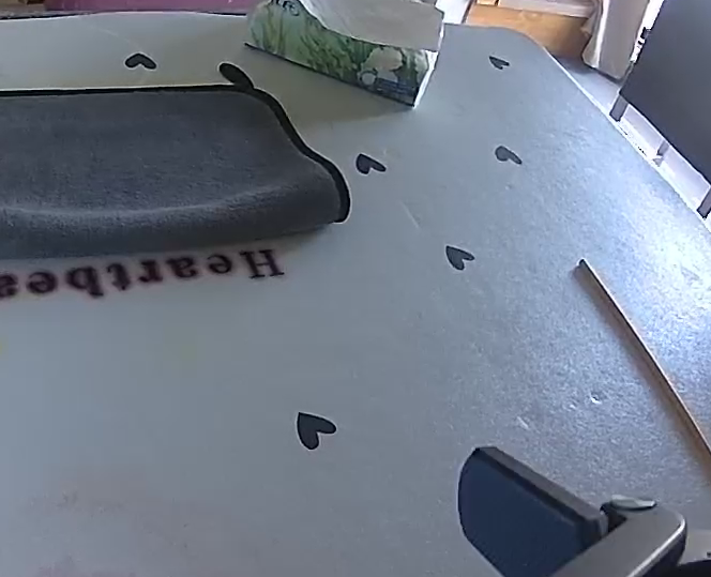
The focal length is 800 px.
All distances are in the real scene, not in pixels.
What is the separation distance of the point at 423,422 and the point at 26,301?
0.26m

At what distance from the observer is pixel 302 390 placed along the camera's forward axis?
485 millimetres

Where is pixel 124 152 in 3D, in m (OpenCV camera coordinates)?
(-0.170, -0.102, 0.570)

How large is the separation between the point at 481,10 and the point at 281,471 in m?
2.36

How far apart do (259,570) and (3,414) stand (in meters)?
0.16

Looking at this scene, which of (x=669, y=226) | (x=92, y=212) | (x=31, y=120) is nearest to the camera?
(x=92, y=212)

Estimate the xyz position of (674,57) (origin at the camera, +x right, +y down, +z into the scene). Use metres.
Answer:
(0.742, -0.506, 1.661)

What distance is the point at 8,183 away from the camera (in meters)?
0.51

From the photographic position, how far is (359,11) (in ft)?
2.33

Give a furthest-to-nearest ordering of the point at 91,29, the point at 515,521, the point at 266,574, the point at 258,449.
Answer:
the point at 91,29 → the point at 258,449 → the point at 266,574 → the point at 515,521

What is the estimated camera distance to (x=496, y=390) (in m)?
0.54

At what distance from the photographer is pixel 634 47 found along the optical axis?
109.34 inches

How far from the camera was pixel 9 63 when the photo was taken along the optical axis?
0.62m

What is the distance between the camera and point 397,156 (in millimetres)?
693

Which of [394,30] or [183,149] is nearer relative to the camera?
[183,149]

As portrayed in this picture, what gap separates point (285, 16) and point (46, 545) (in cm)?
52.1

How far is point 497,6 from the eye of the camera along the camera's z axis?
2.52 m

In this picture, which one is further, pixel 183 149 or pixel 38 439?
pixel 183 149

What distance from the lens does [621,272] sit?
0.68 m

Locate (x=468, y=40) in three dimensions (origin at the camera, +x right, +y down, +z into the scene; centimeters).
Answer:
(14.1, -29.0, 91.0)

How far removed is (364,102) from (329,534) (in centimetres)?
44.1

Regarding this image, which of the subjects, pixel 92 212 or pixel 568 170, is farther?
pixel 568 170

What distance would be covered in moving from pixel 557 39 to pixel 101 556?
2753 millimetres
